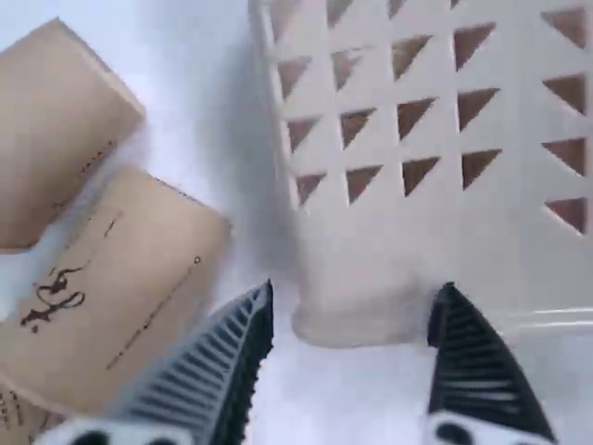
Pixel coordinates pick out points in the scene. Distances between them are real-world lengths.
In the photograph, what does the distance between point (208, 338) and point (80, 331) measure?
0.181 ft

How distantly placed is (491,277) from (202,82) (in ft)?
0.413

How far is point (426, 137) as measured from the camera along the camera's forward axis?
0.128 metres

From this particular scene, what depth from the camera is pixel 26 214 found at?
13.5 cm

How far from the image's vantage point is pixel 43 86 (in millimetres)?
126

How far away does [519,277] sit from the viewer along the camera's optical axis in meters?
0.122

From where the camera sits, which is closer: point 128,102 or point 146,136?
point 128,102

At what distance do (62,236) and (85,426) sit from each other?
0.131 metres

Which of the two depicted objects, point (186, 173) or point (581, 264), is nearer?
point (581, 264)

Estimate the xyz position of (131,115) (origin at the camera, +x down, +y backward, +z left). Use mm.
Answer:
(-38, -147, 58)

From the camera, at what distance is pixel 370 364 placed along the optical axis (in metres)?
0.169

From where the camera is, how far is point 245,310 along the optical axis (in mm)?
113

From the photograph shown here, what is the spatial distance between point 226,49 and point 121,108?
4.8 centimetres

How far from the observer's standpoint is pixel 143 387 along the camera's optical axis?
84 mm

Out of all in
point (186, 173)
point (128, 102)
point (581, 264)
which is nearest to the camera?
point (581, 264)

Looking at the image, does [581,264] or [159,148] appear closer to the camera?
[581,264]

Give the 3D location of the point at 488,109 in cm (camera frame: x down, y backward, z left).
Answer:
(-3.4, -12.5, -5.7)

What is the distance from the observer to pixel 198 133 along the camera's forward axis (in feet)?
0.554

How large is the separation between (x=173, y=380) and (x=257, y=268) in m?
0.086

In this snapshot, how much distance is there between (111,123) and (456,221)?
115mm

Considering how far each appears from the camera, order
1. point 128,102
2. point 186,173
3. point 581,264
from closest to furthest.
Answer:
point 581,264, point 128,102, point 186,173

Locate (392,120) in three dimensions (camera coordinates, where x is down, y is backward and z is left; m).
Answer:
(-0.032, -0.130, -0.030)

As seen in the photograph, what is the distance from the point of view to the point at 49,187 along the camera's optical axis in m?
0.136
